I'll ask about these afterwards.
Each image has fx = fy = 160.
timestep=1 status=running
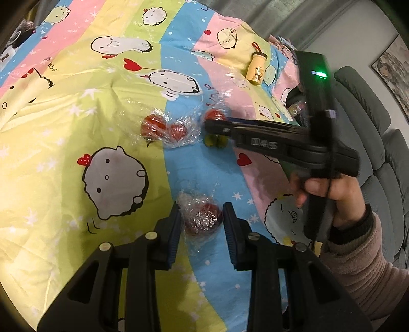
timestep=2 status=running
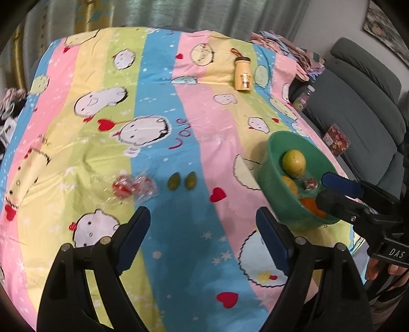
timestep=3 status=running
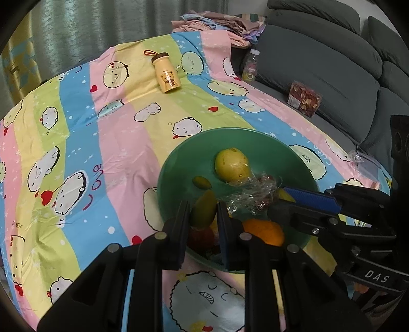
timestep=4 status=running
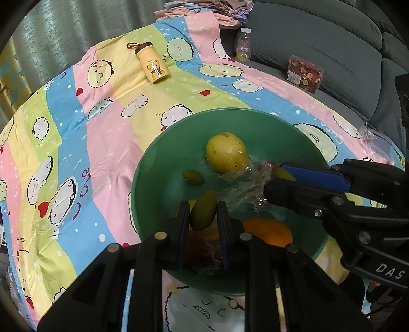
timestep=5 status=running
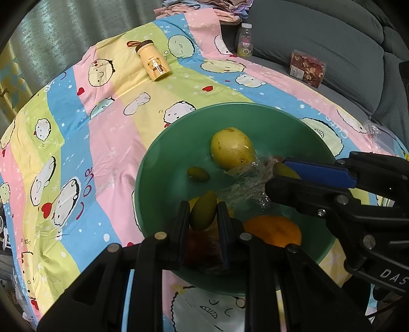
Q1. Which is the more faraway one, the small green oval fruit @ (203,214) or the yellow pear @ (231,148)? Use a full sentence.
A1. Of the small green oval fruit @ (203,214) and the yellow pear @ (231,148), the one sitting further away is the yellow pear.

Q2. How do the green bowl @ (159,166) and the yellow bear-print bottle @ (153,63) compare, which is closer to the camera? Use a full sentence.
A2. Of the green bowl @ (159,166) and the yellow bear-print bottle @ (153,63), the lower depth value goes to the green bowl.

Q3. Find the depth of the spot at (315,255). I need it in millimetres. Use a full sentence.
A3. The camera sees the spot at (315,255) at a depth of 93 millimeters.

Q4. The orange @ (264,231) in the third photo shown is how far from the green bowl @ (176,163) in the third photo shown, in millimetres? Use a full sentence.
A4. The distance from the green bowl @ (176,163) in the third photo shown to the orange @ (264,231) in the third photo shown is 139 millimeters.

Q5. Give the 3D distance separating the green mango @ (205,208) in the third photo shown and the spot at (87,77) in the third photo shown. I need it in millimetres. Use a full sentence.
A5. Going straight from the green mango @ (205,208) in the third photo shown to the spot at (87,77) in the third photo shown covers 549 millimeters.

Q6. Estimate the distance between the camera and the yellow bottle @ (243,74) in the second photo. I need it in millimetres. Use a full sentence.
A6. By my estimate, the yellow bottle @ (243,74) in the second photo is 489 millimeters from the camera.

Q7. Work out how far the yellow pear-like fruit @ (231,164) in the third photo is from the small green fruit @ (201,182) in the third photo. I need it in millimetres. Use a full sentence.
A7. distance from the yellow pear-like fruit @ (231,164) in the third photo to the small green fruit @ (201,182) in the third photo is roughly 55 millimeters

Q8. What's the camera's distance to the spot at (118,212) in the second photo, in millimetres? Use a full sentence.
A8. In camera coordinates, the spot at (118,212) in the second photo has a depth of 192 millimeters.

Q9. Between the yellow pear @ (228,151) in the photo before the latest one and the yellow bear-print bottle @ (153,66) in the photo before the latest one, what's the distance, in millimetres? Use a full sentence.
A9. The vector from the yellow pear @ (228,151) in the photo before the latest one to the yellow bear-print bottle @ (153,66) in the photo before the latest one has a length of 379 millimeters.

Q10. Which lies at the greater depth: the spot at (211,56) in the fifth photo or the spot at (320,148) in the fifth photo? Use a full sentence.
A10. Of the spot at (211,56) in the fifth photo and the spot at (320,148) in the fifth photo, the one farther from the camera is the spot at (211,56) in the fifth photo.

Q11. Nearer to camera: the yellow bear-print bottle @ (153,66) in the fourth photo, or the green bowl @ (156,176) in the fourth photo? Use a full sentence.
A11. Of the yellow bear-print bottle @ (153,66) in the fourth photo and the green bowl @ (156,176) in the fourth photo, the lower depth value goes to the green bowl.

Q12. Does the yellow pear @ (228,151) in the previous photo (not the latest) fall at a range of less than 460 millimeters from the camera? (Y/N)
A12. Y

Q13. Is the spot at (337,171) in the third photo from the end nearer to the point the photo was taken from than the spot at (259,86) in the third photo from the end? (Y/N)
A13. Y

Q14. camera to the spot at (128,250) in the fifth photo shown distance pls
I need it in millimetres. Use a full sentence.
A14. The distance from the camera to the spot at (128,250) in the fifth photo shown is 69 millimeters.

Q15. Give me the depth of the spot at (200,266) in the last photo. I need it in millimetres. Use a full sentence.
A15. Relative to the camera, the spot at (200,266) in the last photo sits at a depth of 110 millimeters.

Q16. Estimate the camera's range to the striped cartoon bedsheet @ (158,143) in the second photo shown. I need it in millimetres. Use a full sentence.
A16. The camera's distance to the striped cartoon bedsheet @ (158,143) in the second photo shown comes out to 258 millimeters.

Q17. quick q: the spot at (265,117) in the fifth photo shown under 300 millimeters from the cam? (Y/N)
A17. Y

